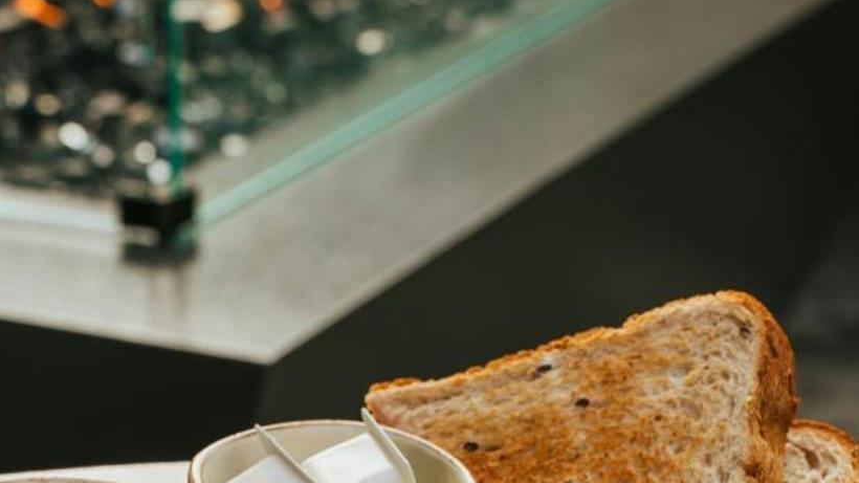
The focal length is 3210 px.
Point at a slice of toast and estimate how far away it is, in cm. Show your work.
Pixel: (626, 460)
Edge pixels: (371, 410), (777, 460)
Size in pixels = √((777 − 371)² + (460 − 410)²) = 409 px
Real size ≈ 10.3 cm
Depth = focal length × real size ÷ size in pixels = 3210 × 10.3 ÷ 409 = 80.8 cm
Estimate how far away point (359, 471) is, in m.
0.77
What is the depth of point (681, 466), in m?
0.81
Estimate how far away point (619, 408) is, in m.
0.82
